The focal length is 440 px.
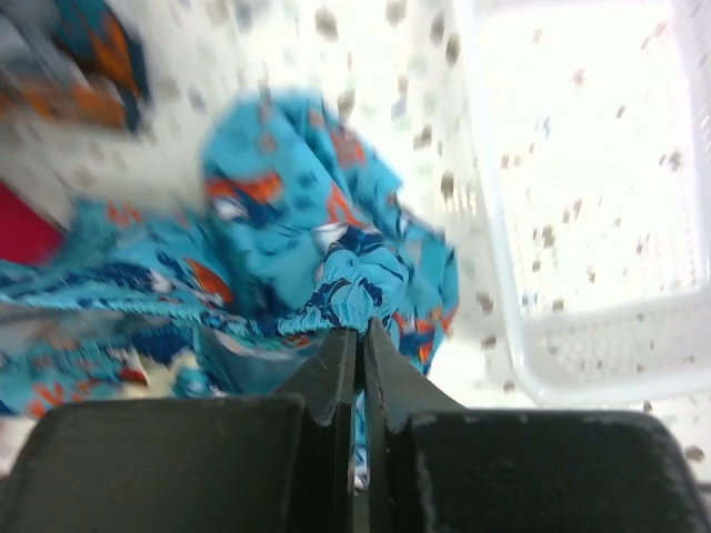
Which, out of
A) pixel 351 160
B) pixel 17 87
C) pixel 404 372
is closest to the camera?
pixel 404 372

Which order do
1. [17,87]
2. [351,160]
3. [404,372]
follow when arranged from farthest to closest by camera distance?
1. [351,160]
2. [17,87]
3. [404,372]

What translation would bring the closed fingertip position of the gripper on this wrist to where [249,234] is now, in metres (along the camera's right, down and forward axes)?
(-0.086, -0.047, 0.182)

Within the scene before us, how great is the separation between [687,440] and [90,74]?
582mm

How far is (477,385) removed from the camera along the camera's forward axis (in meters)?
0.40

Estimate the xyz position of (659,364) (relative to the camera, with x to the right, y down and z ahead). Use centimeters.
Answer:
(27.4, 8.5, 40.2)

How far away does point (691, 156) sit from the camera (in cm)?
39.3

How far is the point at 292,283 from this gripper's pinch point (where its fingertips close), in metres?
0.17

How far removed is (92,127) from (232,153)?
0.470 ft

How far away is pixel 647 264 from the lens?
0.40 m

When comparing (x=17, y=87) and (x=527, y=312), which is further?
(x=527, y=312)

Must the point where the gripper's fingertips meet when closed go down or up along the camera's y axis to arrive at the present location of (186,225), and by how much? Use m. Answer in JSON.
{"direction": "up", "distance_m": 0.057}

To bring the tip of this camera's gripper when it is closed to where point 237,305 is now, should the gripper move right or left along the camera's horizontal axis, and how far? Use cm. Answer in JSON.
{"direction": "left", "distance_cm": 9.4}

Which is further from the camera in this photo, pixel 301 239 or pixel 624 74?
pixel 624 74

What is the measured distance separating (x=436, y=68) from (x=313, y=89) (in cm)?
11.0

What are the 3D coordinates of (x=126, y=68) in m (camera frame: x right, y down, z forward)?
(-0.178, -0.153, 0.323)

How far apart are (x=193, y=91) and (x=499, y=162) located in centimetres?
27.7

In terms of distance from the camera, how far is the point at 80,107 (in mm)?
294

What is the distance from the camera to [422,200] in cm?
39.0

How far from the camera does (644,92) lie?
0.39 metres

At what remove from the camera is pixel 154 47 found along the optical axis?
378mm

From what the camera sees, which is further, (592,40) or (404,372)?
(592,40)

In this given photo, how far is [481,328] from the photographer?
0.40 metres

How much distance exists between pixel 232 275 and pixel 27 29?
0.19 meters

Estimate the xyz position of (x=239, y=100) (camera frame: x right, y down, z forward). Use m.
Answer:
(-0.110, -0.152, 0.382)

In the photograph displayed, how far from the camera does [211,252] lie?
338mm

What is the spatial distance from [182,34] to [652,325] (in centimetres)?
49.6
